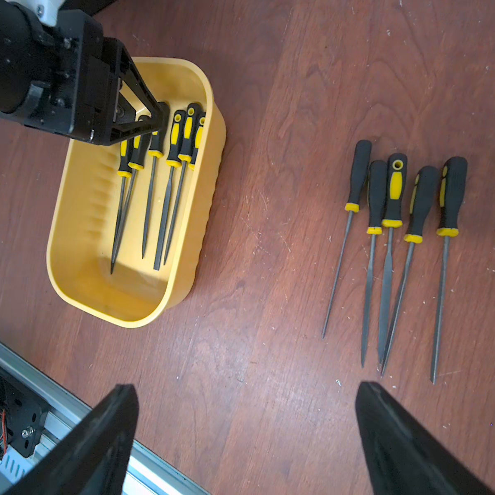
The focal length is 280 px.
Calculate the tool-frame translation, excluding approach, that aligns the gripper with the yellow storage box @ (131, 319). left by 0.113 m, then down by 0.090 m
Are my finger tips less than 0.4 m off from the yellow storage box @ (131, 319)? yes
